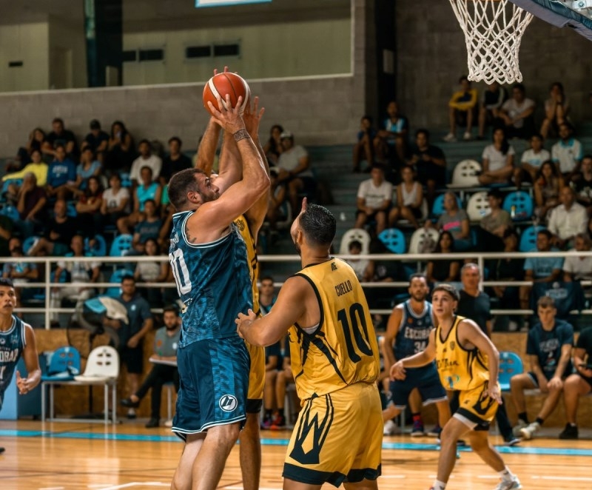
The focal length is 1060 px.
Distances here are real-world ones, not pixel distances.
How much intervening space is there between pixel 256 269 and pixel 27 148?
1237 centimetres

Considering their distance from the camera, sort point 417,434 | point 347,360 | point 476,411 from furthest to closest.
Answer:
1. point 417,434
2. point 476,411
3. point 347,360

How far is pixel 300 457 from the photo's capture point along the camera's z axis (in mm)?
4668

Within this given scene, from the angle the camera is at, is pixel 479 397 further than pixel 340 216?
No

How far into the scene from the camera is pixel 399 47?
17.3 m

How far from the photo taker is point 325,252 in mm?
4891

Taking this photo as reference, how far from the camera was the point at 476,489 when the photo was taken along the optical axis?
8.09 meters

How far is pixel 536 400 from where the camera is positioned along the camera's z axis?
11562mm

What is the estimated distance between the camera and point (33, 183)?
16.1 meters

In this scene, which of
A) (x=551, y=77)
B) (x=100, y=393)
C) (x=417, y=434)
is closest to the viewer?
(x=417, y=434)

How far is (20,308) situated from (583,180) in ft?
24.9

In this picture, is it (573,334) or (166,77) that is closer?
(573,334)

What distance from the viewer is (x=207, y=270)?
17.0 ft

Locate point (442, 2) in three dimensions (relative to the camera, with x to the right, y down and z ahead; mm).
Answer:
(2366, -3903, 17078)

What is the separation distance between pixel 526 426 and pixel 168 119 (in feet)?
29.0

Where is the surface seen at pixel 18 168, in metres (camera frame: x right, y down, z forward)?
(-4.49, -1.24, 17.19)

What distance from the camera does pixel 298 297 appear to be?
15.5 feet

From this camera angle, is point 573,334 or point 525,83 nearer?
point 573,334

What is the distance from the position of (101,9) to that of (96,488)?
1211cm

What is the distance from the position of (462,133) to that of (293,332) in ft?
37.4

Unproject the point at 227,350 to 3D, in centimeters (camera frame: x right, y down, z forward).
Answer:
(-33, 51, 512)

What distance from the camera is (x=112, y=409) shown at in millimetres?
12602

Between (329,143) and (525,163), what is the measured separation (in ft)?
12.0
